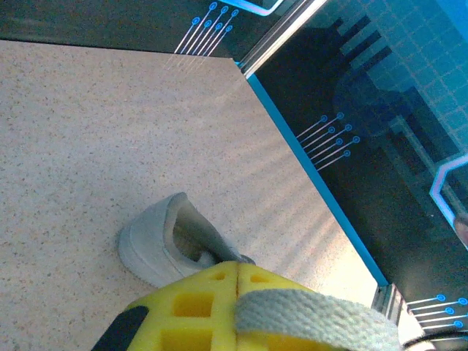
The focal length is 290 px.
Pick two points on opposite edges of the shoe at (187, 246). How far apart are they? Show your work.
Real size ≈ 10.1 cm
Edges: (151, 284), (210, 224)
Size in pixels = √((210 - 151)² + (284 - 224)²) = 84 px
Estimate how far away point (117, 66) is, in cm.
48.1
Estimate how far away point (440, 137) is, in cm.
62.6
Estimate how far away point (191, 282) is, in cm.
7.6
